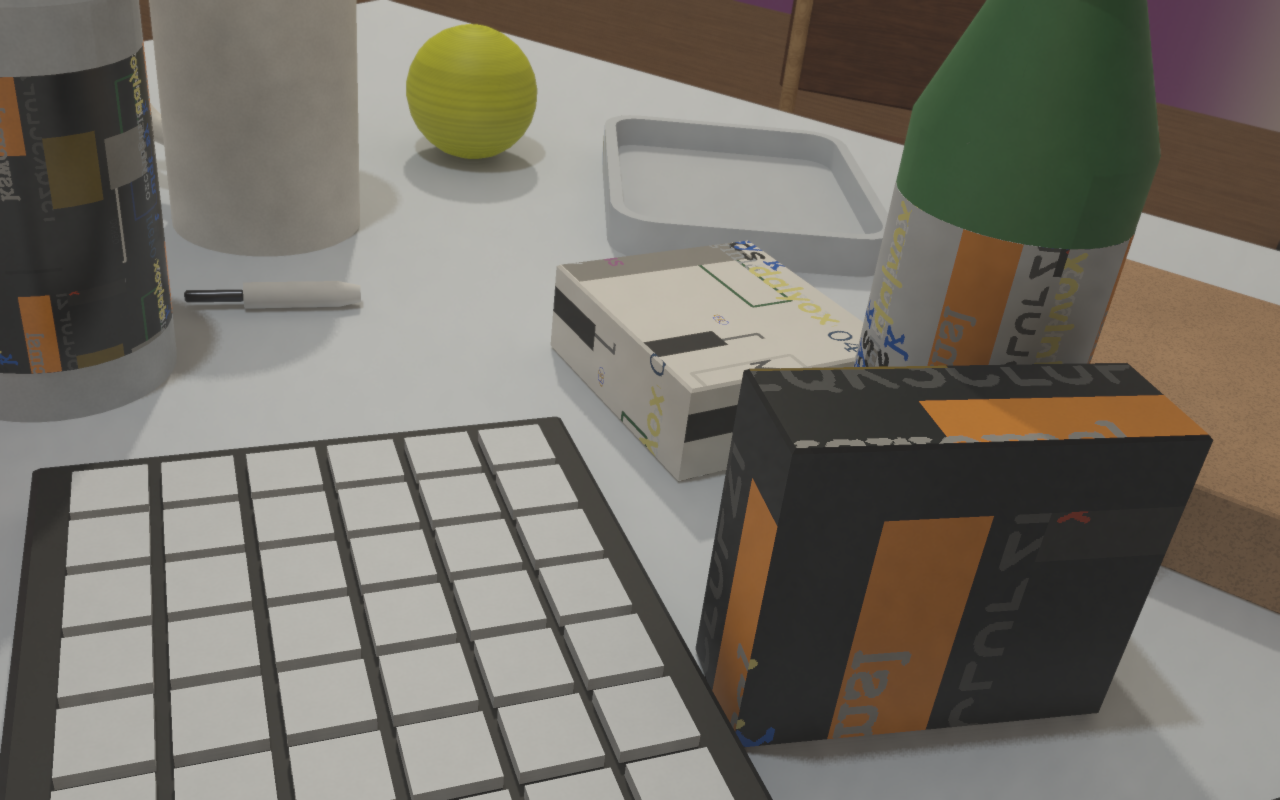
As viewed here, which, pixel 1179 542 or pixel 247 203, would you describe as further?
pixel 247 203

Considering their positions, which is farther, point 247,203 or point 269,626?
point 247,203

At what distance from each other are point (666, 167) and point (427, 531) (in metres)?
0.30

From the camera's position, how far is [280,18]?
14.86 inches

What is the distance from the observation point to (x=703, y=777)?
8.35 inches

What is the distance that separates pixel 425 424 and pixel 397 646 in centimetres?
10.9

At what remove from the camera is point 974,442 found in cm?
21.2

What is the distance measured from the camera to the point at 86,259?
0.30 metres

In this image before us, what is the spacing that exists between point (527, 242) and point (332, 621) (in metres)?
0.24

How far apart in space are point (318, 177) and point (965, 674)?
281 mm

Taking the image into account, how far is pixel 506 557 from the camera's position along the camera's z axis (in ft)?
0.85

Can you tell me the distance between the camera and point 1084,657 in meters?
0.25

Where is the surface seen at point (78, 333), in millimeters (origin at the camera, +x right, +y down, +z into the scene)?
(-147, -17, 307)

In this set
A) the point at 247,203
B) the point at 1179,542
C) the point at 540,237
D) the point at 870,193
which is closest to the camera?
the point at 1179,542

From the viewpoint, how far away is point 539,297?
1.349 feet

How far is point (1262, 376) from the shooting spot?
1.171ft

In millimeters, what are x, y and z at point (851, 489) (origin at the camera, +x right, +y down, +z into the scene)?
(38, 16, 211)
